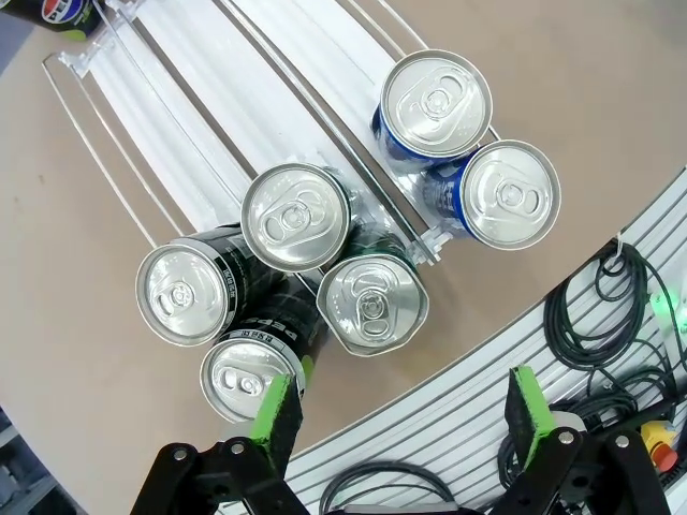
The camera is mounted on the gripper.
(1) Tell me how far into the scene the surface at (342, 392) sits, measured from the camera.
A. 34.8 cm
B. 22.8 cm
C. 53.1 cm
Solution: A
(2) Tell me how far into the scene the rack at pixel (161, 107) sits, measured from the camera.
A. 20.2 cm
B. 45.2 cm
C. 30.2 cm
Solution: C
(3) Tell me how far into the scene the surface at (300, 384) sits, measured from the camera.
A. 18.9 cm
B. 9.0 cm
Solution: A
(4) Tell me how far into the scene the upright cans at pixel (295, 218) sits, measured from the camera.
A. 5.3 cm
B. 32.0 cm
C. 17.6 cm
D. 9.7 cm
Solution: C
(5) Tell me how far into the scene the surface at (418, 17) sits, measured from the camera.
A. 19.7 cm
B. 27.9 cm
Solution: B
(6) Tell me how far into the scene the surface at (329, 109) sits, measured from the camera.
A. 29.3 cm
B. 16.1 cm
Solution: A
